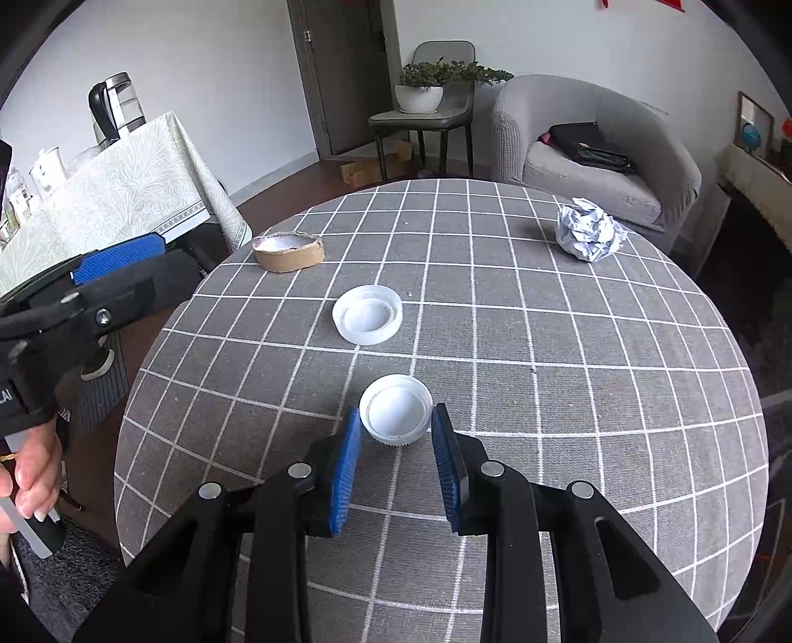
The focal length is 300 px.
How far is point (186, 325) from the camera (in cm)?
20.1
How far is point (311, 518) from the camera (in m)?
0.065
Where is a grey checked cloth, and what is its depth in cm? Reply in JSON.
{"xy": [606, 374], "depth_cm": 13.9}
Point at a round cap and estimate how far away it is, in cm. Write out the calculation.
Location: (397, 405)
Edges: (396, 374), (396, 445)
Size in pixels = 445 - 374 = 71 px
Physical size ~ 3.2 cm
Distance = focal length * physical size / size in pixels = 300 * 3.2 / 71 = 13.5 cm
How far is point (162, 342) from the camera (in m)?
0.192
